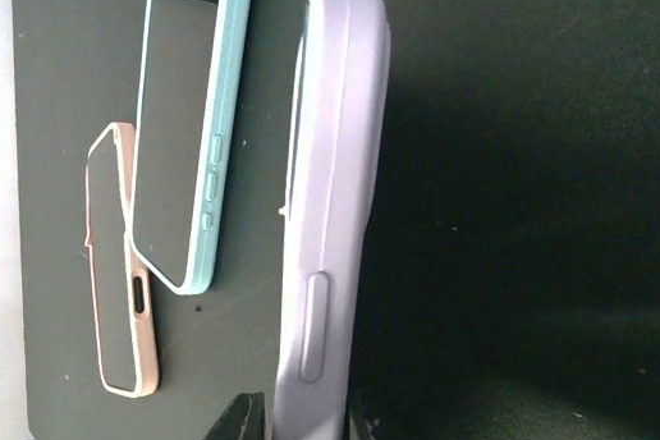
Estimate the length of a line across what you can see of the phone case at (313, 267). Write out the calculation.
Real size ~ 1.1 cm
Endpoints: (284, 264), (359, 272)
Size in the image = sqrt((359 - 284)**2 + (272 - 264)**2) = 75 px
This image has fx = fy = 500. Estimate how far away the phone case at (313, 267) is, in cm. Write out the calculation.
Depth = focal length * real size / size in the image = 500 * 1.1 / 75 = 7.3 cm
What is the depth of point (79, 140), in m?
0.384
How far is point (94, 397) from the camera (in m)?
0.373
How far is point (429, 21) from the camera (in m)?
0.117
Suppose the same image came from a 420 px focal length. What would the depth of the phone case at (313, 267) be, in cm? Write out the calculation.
Depth = focal length * real size / size in the image = 420 * 1.1 / 75 = 6.2 cm
